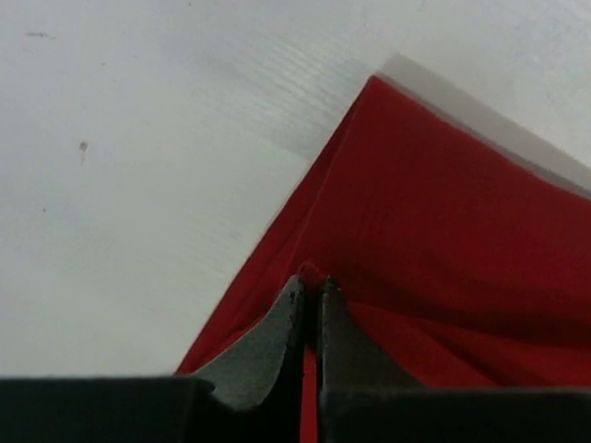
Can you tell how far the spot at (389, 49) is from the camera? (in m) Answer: 0.184
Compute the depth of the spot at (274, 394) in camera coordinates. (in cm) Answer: 7.6
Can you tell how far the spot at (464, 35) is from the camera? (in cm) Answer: 17.4
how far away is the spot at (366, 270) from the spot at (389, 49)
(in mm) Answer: 88
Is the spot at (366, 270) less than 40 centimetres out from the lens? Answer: yes
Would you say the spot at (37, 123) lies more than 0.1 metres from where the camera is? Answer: yes
